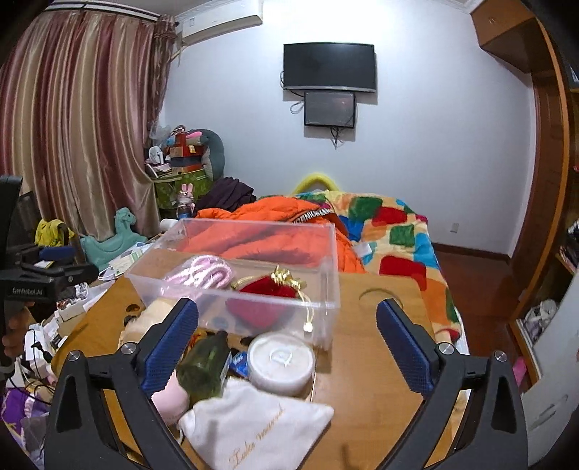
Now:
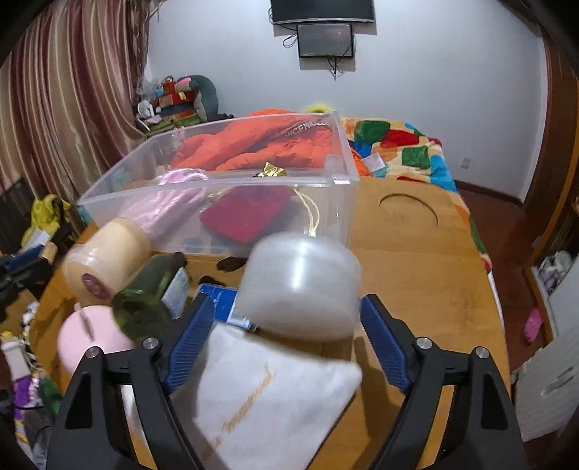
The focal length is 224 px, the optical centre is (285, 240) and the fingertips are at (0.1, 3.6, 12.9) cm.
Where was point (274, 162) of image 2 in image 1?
[281, 257]
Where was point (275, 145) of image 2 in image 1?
[281, 234]
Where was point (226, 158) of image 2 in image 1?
[239, 242]
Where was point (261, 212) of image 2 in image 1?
[273, 309]
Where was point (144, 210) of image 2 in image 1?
[180, 290]
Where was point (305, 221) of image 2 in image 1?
[303, 314]
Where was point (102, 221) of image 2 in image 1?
[145, 295]
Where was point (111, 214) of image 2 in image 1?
[155, 292]
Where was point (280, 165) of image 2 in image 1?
[286, 259]
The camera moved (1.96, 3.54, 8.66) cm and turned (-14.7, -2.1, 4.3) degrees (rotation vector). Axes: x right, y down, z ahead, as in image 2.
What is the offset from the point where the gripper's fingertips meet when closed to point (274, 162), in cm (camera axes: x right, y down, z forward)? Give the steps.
Same point in image 1: (281, 257)
Lens distortion: too large to triangulate
Depth by eye ~ 26.8 cm
Right of the camera ~ -1.3 cm
Down from the camera ~ -9.7 cm
Offset = (right, down, depth) - fingertips = (-1.3, -9.7, 26.8) - (0.1, 3.6, 12.9) = (-1.4, -13.3, 13.9) cm
Between the fingers? no
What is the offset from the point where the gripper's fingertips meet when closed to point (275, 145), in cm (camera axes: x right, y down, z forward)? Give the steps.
Same point in image 1: (281, 234)
Lens distortion: too large to triangulate
Depth by eye ~ 24.9 cm
Right of the camera ~ -1.2 cm
Down from the camera ~ -11.2 cm
Offset = (right, down, depth) - fingertips = (-1.2, -11.2, 24.9) - (0.1, 3.6, 12.9) = (-1.3, -14.8, 12.0) cm
Between the fingers? no
